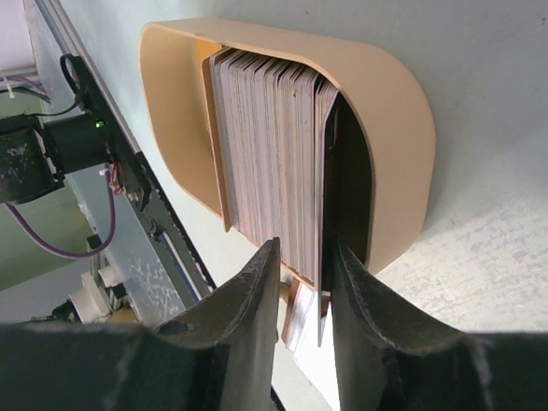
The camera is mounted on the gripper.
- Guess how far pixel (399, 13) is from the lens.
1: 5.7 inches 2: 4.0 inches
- 1
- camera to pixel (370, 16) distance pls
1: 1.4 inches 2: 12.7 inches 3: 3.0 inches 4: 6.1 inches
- 4
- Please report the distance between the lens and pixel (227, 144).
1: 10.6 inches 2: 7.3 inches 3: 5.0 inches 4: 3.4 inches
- 2
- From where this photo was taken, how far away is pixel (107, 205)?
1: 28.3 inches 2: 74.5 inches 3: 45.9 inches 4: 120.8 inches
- 1
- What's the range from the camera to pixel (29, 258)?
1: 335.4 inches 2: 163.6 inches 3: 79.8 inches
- 3
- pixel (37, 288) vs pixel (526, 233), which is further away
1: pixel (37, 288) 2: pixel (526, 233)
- 1
